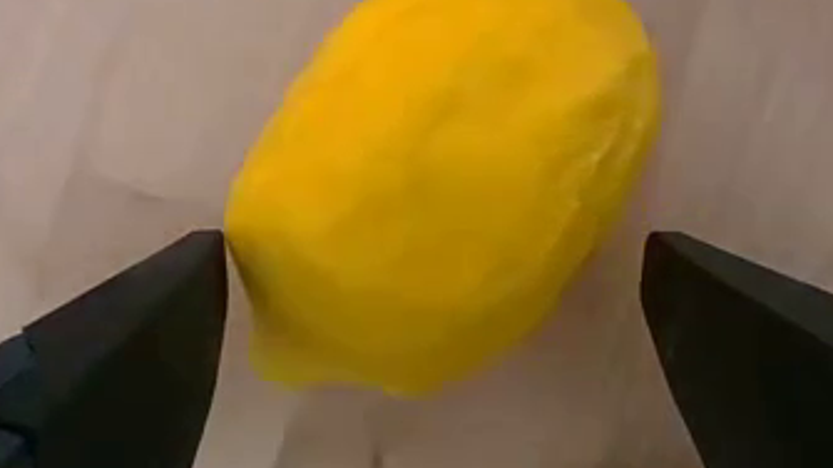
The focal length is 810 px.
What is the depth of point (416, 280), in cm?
9.1
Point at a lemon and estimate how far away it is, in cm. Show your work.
Position in the image: (443, 165)
Endpoints: (300, 77), (570, 276)
Size in pixels = sqrt((570 - 300)^2 + (276 - 77)^2) = 335 px
True size ≈ 4.1 cm
Distance from the camera = focal length * true size / size in pixels = 810 * 4.1 / 335 = 9.9 cm
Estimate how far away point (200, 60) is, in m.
0.14
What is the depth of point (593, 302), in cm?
13.4
